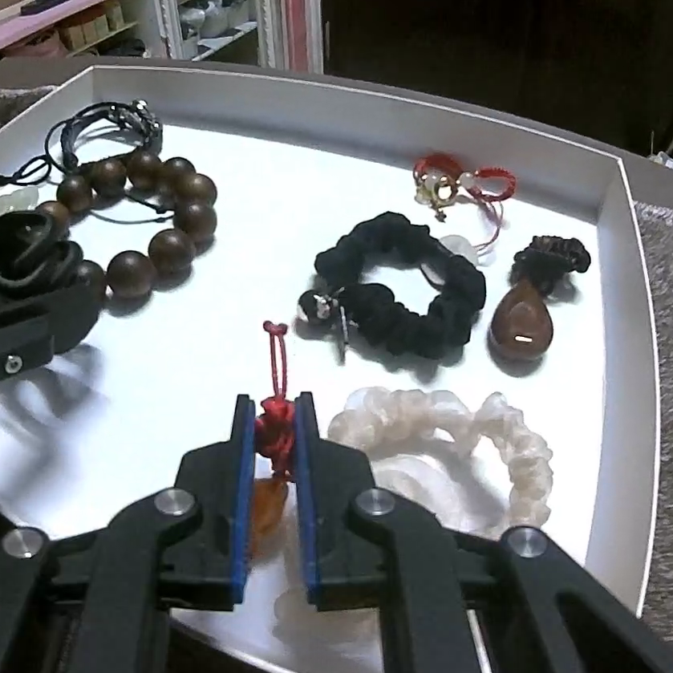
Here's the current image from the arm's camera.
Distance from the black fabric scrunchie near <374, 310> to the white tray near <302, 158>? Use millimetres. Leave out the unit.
121
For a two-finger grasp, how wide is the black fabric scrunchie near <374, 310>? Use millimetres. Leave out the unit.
66
